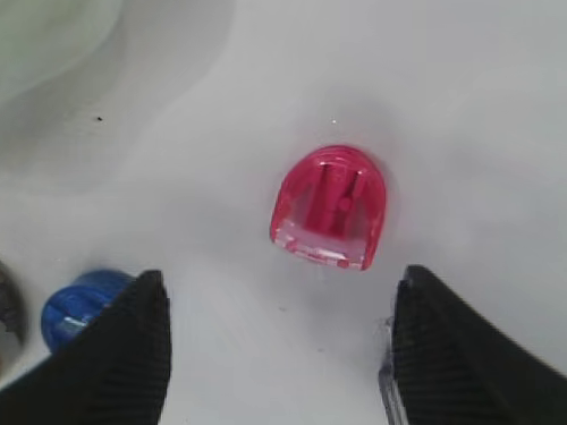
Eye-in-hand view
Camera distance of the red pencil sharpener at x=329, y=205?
19 cm.
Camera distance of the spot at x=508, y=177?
19 cm.
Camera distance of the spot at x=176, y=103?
21 cm.
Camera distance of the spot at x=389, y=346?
21 cm.
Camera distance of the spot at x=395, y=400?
21 cm.
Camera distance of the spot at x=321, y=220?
19 cm.
